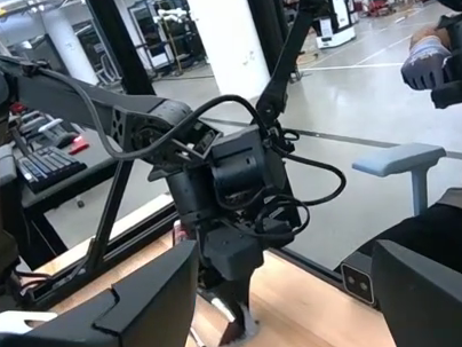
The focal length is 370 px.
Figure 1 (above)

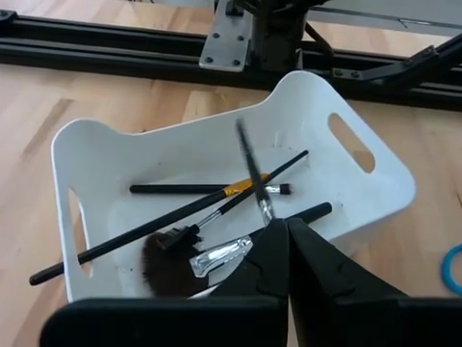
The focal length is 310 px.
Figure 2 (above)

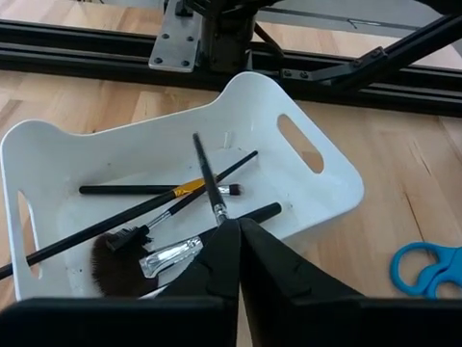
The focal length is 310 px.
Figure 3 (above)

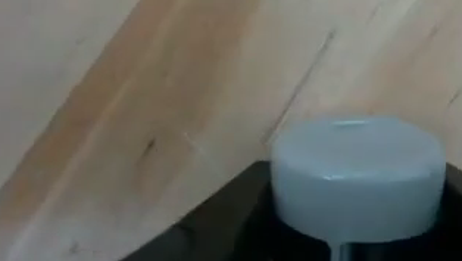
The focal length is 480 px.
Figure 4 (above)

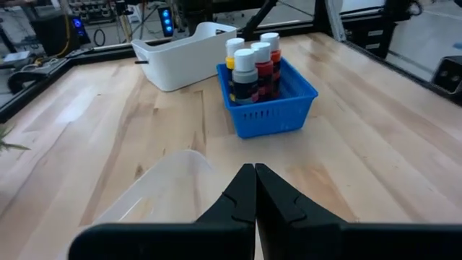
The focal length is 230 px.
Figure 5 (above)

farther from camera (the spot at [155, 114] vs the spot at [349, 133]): the spot at [155, 114]
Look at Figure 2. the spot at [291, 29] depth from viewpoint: 31.0 cm
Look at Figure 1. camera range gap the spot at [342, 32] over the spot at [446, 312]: 542.0 cm
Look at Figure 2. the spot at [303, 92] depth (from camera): 25.2 cm
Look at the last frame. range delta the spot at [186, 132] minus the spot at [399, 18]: -36.5 cm
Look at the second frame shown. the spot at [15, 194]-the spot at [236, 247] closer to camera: the spot at [236, 247]
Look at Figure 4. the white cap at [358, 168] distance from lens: 8.1 cm
